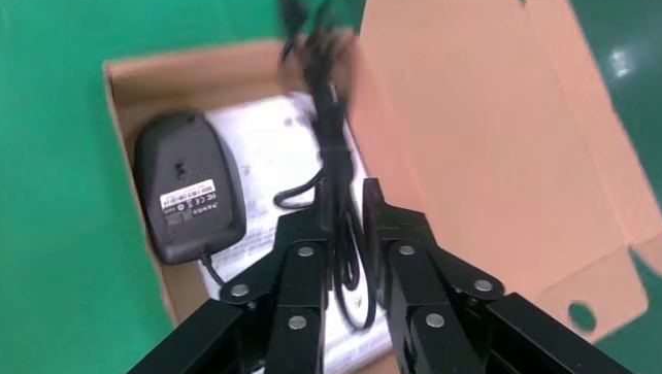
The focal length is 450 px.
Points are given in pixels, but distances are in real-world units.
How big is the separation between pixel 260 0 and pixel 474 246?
11.00 inches

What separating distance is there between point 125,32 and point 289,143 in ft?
0.493

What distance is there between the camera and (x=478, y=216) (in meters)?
0.333

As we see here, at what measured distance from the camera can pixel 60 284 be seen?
0.269 meters

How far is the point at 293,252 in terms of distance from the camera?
0.379 ft

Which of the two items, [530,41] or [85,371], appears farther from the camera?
[530,41]

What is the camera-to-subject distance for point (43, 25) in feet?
1.026

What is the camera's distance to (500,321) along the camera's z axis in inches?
3.58

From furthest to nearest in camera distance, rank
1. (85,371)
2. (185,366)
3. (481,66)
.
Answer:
1. (481,66)
2. (85,371)
3. (185,366)

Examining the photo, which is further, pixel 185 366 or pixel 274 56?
pixel 274 56

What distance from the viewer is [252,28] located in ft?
1.280

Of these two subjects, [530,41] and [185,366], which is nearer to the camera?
[185,366]

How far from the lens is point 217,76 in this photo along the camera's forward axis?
31.6 cm

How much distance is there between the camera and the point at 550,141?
38.3cm

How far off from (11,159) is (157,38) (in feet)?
0.452

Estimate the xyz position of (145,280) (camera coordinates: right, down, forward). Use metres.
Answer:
(-0.122, 0.062, 0.292)

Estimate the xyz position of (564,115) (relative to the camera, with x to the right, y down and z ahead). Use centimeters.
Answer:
(20.6, -6.3, 39.9)

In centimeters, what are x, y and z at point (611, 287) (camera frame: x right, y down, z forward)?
(22.8, 8.2, 36.6)

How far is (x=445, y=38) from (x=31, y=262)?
33.2 centimetres

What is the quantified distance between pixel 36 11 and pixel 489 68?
0.346 metres

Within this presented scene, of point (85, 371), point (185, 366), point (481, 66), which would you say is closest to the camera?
point (185, 366)

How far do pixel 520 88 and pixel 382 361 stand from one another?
250mm

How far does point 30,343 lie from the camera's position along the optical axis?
254 millimetres
